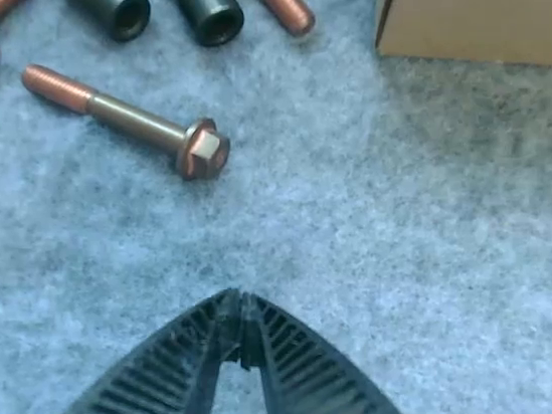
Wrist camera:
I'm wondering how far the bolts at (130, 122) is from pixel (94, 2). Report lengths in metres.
about 0.041 metres

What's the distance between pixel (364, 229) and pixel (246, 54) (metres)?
about 0.070 metres

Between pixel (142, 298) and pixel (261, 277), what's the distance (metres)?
about 0.038 metres

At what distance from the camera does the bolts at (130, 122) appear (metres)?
about 0.144 metres

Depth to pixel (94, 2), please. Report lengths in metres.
about 0.147 metres

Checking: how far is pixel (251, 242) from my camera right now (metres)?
about 0.143 metres

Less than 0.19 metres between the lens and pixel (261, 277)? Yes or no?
yes

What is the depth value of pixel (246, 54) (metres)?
about 0.154 metres

